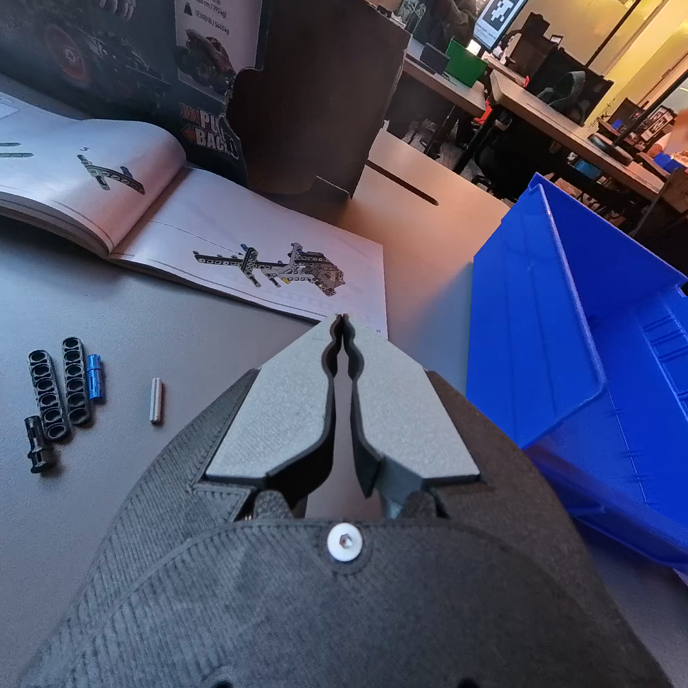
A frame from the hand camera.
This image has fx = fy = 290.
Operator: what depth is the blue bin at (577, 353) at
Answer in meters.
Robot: around 0.143 meters
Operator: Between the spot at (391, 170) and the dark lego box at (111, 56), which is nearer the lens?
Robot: the dark lego box at (111, 56)
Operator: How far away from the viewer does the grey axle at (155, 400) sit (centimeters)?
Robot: around 14.5 centimeters
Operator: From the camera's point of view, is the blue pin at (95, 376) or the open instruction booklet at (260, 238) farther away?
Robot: the open instruction booklet
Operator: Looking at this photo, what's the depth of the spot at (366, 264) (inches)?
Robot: around 10.9 inches
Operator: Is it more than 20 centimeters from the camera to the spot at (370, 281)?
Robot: yes
